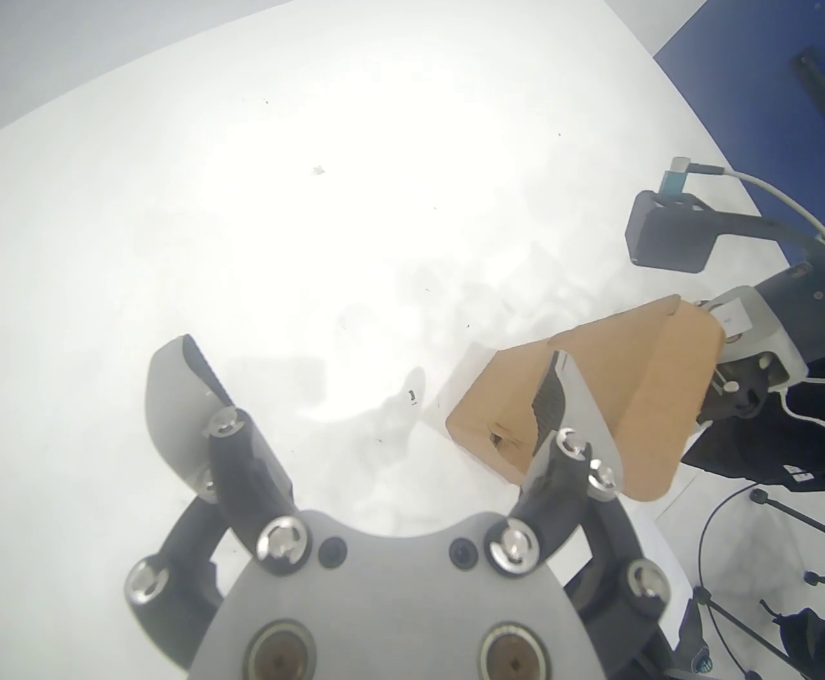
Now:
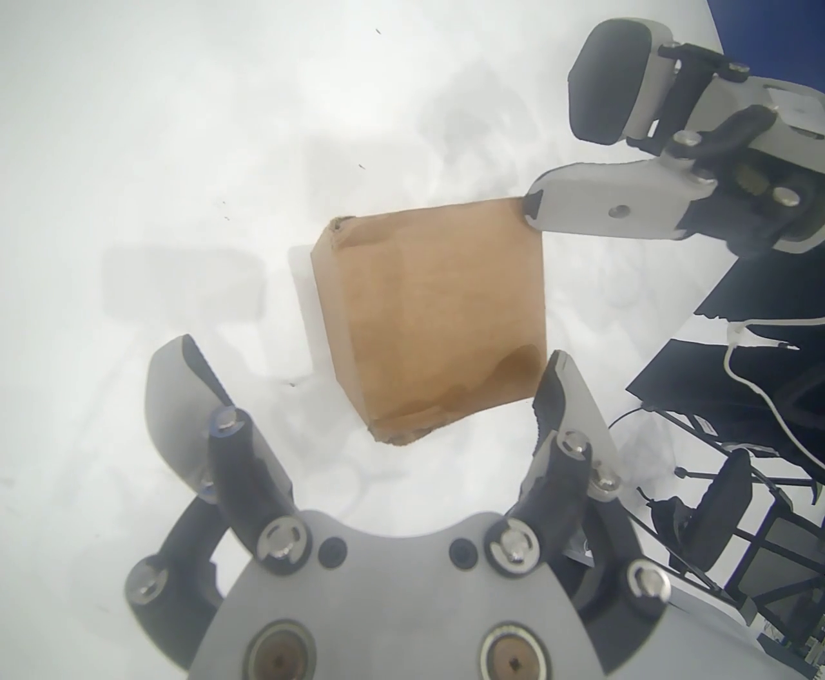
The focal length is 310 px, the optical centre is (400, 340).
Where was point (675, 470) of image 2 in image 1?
[805, 576]
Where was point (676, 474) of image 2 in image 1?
[806, 580]
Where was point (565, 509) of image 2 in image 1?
on the gripper
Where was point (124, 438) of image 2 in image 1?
hidden
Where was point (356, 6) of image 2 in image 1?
[419, 196]
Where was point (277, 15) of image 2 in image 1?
[373, 210]
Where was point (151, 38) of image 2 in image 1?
[304, 230]
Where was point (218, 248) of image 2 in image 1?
[337, 347]
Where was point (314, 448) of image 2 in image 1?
[394, 495]
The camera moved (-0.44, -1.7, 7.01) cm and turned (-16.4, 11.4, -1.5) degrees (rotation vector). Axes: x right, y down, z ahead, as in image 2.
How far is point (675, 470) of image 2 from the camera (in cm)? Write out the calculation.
In image 1: (805, 576)
Lens distortion: too large to triangulate
Depth by eye ~ 165.8 cm
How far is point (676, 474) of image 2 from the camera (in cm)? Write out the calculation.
In image 1: (806, 580)
Lens distortion: too large to triangulate
Depth by eye ~ 167.1 cm
